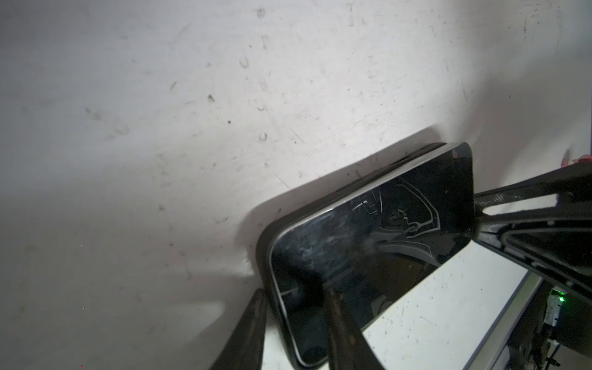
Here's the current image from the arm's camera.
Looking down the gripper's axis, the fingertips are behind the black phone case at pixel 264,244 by 0.6 centimetres.
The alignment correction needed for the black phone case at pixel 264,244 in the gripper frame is 1.2 centimetres to the left and 2.6 centimetres up.
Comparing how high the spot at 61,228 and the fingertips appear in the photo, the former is higher.
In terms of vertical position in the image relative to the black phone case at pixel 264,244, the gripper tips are further down.
